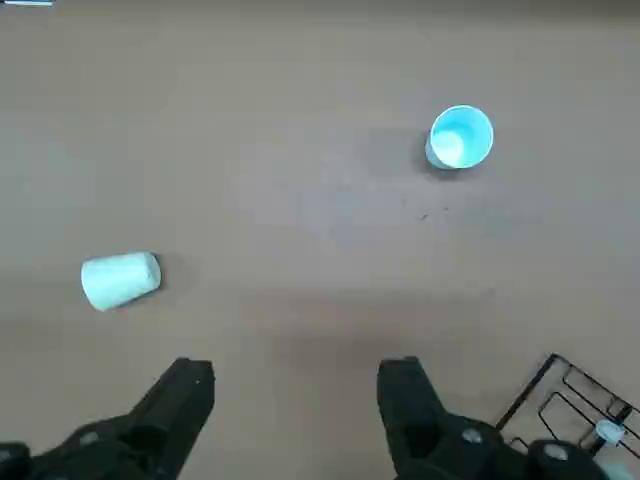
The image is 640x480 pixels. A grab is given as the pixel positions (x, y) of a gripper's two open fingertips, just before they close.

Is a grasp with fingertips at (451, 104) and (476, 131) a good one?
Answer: No

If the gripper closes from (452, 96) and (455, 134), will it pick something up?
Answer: Yes

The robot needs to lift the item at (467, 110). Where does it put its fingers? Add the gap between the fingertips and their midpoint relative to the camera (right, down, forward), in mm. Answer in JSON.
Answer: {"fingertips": [[436, 113], [478, 167]], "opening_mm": 90, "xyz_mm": [175, -135, 503]}

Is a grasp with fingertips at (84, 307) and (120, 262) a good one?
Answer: No

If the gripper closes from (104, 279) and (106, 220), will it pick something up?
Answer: No

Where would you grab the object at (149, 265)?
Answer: [[112, 251], [129, 307]]

